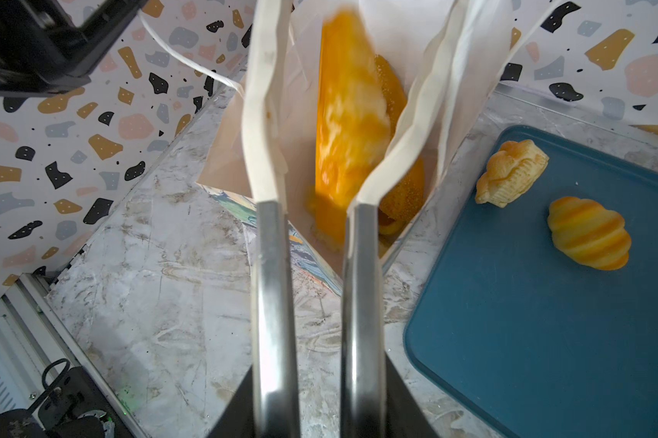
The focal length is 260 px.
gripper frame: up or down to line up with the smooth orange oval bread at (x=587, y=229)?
down

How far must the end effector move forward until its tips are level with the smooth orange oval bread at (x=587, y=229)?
7.6 inches

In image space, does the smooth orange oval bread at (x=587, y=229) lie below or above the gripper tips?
above

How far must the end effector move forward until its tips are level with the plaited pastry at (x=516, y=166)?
9.3 inches

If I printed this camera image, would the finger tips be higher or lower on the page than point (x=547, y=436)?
higher

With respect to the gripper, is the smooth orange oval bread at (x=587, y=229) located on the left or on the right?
right

